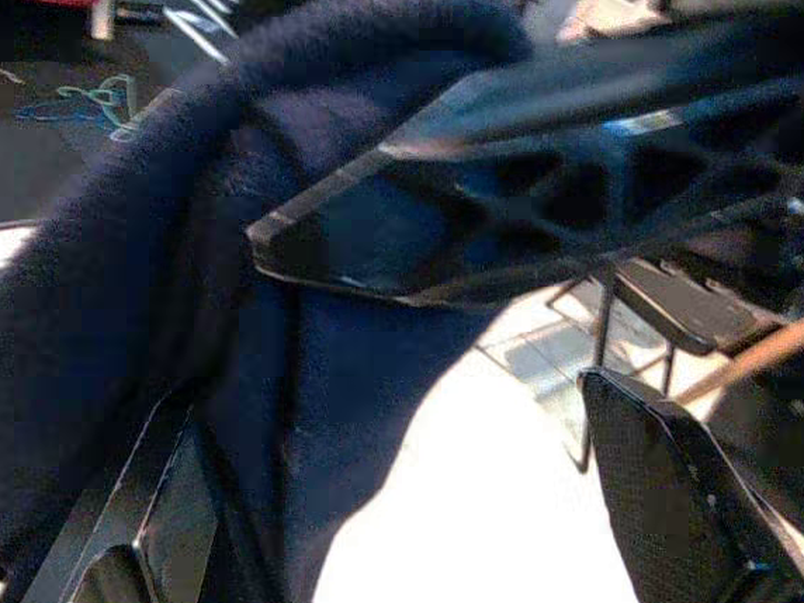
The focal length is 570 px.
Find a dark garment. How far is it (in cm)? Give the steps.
Position in the image: (135, 295)
Edge pixels: (62, 195), (422, 395)
Apparent size = √((422 - 62)² + (395 - 195)²) = 412 px
Physical size ≈ 6.1 cm
Depth = focal length · physical size / apparent size = 570 · 6.1 / 412 = 8.4 cm
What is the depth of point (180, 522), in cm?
7.5
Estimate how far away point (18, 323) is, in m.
0.082
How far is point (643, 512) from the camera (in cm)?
8.2
